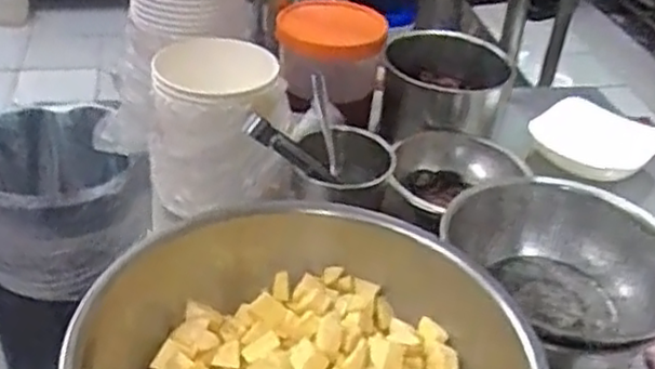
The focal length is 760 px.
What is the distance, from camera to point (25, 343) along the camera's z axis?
169.9 centimetres

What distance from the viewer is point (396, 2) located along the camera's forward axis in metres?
1.785

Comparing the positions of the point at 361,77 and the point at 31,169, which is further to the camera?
the point at 31,169

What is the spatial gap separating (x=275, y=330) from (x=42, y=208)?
893 millimetres

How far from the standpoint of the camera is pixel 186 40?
0.926 metres

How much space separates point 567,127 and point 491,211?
314 mm

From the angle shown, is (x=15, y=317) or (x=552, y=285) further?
(x=15, y=317)

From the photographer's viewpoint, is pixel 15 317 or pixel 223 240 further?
pixel 15 317

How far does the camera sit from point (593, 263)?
0.798 meters

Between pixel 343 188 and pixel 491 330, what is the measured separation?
0.233 meters

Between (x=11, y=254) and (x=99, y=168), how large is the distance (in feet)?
1.187

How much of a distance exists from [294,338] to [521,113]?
67.3 centimetres

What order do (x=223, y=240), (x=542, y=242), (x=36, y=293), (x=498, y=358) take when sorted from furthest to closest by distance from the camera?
(x=36, y=293)
(x=542, y=242)
(x=223, y=240)
(x=498, y=358)

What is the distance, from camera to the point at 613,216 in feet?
2.615

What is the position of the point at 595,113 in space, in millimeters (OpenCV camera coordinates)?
(366, -98, 1050)

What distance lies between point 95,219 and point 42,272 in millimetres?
199

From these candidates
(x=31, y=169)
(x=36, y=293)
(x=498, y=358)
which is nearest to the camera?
(x=498, y=358)

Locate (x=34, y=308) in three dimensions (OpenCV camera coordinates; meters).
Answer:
(-0.629, 0.266, 1.627)

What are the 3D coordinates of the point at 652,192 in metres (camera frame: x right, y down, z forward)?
(0.403, 0.009, 0.956)

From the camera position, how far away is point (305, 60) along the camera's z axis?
1005 mm

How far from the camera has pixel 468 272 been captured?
671mm

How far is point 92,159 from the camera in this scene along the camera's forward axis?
5.897 feet

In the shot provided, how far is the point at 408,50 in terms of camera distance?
1132 millimetres
